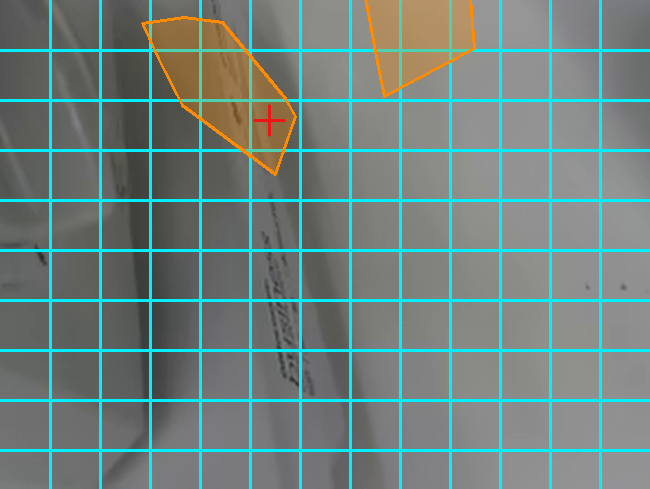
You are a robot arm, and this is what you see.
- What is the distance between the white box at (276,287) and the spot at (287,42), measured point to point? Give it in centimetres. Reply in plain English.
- That's roughly 11.8 centimetres.
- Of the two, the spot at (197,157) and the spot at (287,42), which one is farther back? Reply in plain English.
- The spot at (287,42), I'd say.
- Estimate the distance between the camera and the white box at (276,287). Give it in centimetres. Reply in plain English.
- Maybe 16.8 centimetres.
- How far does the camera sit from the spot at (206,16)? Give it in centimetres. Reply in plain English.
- It's 19.5 centimetres away.
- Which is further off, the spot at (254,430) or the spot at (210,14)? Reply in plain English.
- The spot at (210,14) is further.
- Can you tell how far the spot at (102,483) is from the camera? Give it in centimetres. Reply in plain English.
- Looks like 13.4 centimetres.
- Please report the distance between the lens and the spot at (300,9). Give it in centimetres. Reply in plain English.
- That's 25.5 centimetres.
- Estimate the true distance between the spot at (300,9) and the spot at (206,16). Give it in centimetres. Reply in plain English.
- Roughly 6.9 centimetres.
